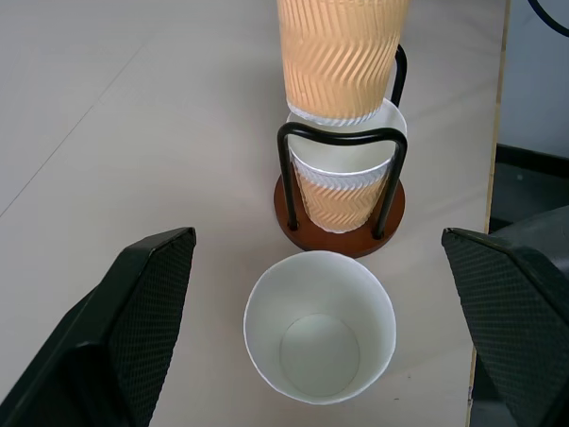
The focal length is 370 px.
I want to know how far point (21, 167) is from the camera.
35.7cm
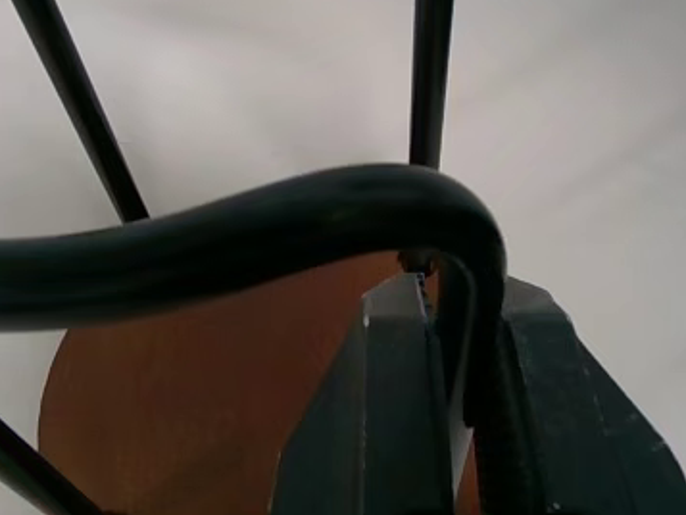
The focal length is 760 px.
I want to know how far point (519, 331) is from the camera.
7.6cm
